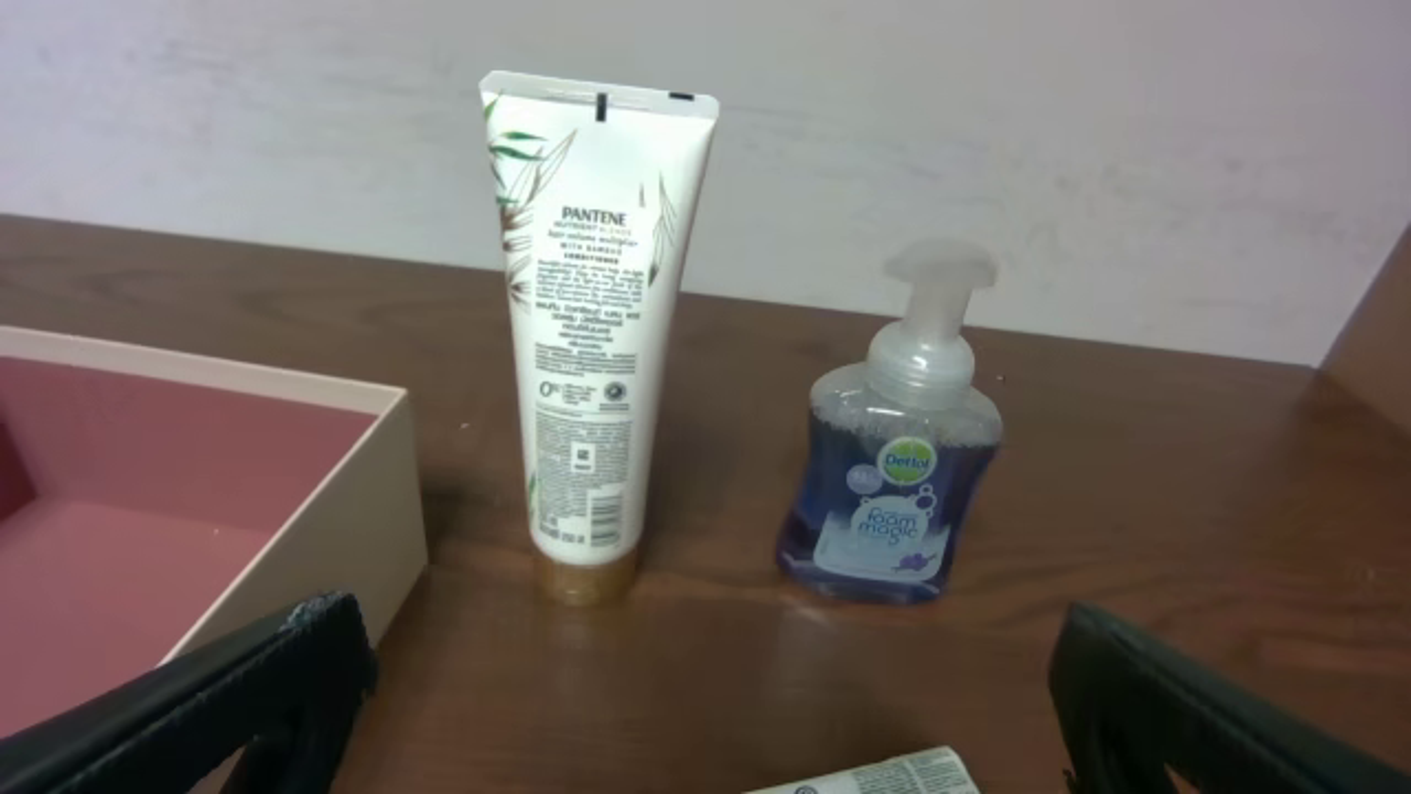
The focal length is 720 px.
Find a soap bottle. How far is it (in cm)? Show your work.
Location: (905, 426)
Edges: (811, 400), (996, 441)
Size in pixels = sqrt((996 - 811)^2 + (441 - 400)^2) = 189 px
Actual size ≈ 7.5 cm
Distance from the camera = focal length * actual size / size in pixels = 720 * 7.5 / 189 = 28.6 cm
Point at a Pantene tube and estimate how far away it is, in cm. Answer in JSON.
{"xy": [600, 146], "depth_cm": 22.9}
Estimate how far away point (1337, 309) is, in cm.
59.2
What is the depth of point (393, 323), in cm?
51.5
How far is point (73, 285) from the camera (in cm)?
50.9
